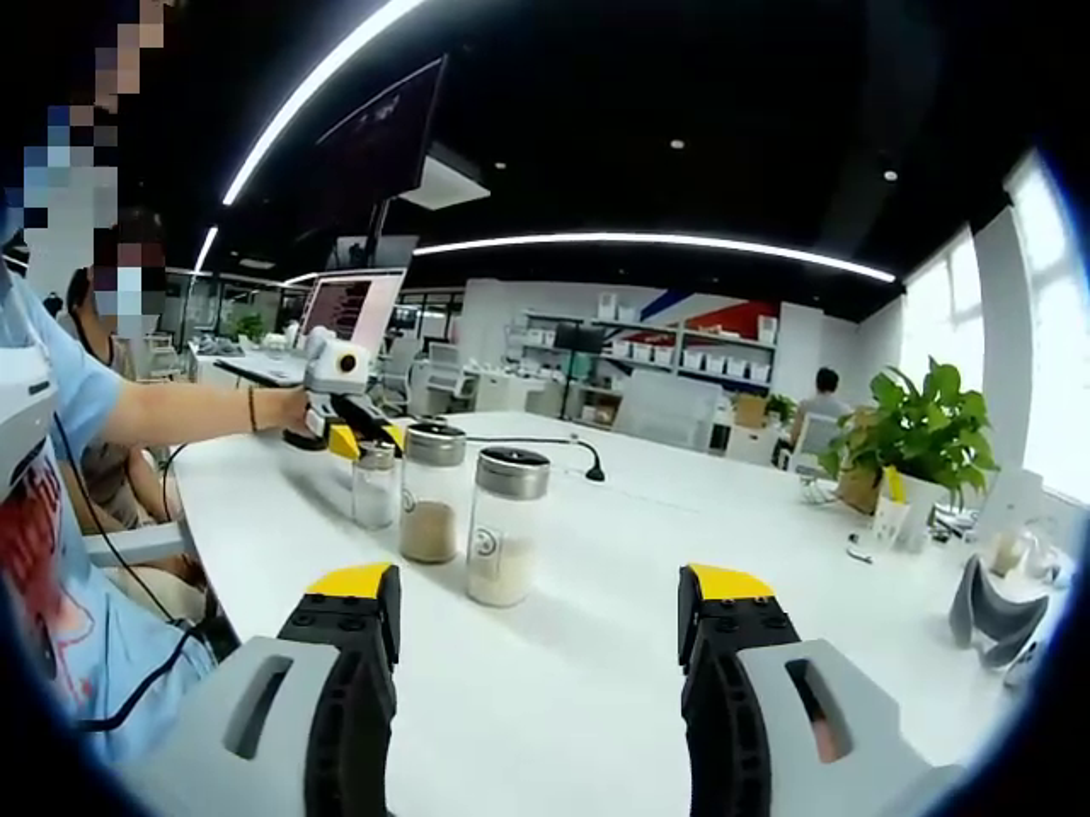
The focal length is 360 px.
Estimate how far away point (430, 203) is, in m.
3.30
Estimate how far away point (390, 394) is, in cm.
335.9
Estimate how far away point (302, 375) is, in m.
0.57
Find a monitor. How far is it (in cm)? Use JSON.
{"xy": [349, 305], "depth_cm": 75.6}
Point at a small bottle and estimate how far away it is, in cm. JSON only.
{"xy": [377, 475], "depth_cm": 32.6}
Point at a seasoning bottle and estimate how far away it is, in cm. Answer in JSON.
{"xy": [513, 475], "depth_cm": 24.3}
